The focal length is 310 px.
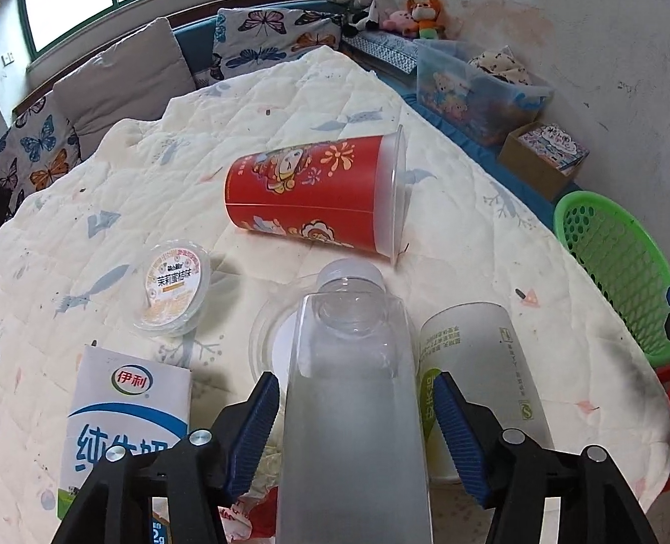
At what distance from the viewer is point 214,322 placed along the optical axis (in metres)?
0.191

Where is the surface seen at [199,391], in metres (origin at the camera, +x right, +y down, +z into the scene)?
(-0.084, 0.071, 0.166)

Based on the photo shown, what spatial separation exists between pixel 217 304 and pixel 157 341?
0.052m

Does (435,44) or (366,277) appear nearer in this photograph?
(366,277)

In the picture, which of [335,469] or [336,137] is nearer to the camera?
[335,469]

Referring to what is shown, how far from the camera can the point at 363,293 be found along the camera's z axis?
0.140 m

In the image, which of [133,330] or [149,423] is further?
[133,330]

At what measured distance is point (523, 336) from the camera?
0.596 ft

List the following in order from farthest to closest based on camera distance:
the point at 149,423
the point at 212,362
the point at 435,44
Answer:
the point at 435,44
the point at 212,362
the point at 149,423

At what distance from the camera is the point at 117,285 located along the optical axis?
211mm

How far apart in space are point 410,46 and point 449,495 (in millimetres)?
1353

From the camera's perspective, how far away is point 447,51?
859 millimetres

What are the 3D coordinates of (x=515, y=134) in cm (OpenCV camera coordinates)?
(52.9, -42.7, 74.0)

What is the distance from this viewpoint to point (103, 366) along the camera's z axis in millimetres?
113

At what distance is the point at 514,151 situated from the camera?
0.722 metres

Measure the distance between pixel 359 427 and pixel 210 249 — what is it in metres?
0.181

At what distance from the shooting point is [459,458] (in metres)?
0.075

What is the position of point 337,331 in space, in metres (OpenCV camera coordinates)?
(0.001, 0.025, 0.126)

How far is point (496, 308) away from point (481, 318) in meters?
0.012

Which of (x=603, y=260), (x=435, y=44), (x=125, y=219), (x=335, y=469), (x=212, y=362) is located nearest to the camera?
(x=335, y=469)

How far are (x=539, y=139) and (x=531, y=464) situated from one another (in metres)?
1.033

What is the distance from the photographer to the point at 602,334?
178mm

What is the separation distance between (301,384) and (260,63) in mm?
1420
